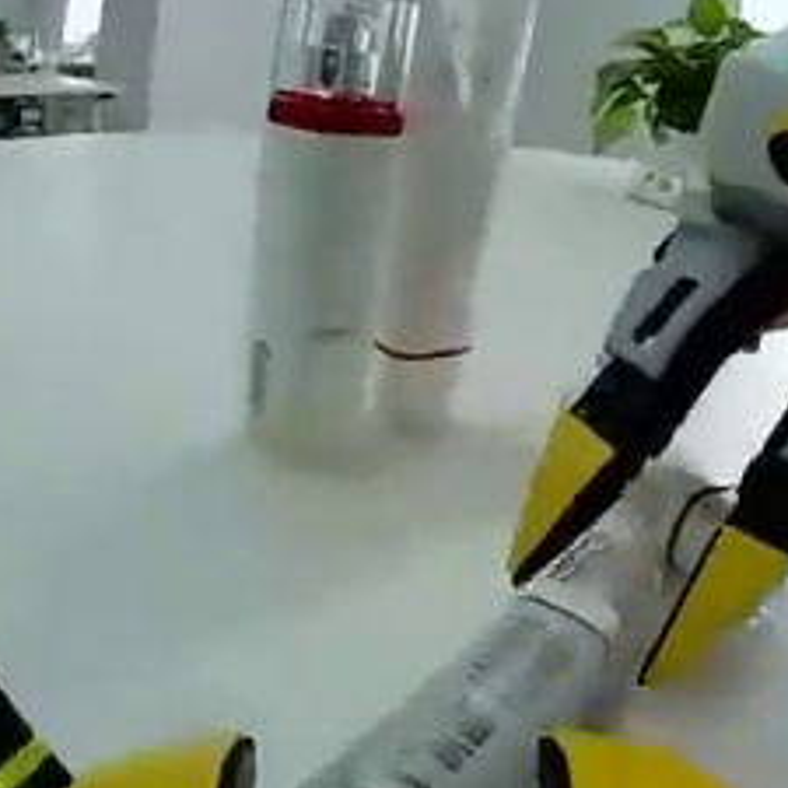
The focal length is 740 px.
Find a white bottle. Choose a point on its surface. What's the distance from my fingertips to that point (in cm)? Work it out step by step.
Where the fingertips would meet: at (366, 682), depth ≈ 12.4 cm
White bottle: at (330, 117), depth ≈ 22.1 cm
Ahead = object depth − fingertip depth = 22.1 − 12.4 = 9.7 cm
Right of the fingertips ≈ -1.3 cm
Down from the fingertips ≈ -13.8 cm
Distance = √(ahead² + right² + down²) = √(9.7² + (-1.3)² + (-13.8)²) = 16.9 cm
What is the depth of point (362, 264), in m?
0.247
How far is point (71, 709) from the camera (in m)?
0.155
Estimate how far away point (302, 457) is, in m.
0.268
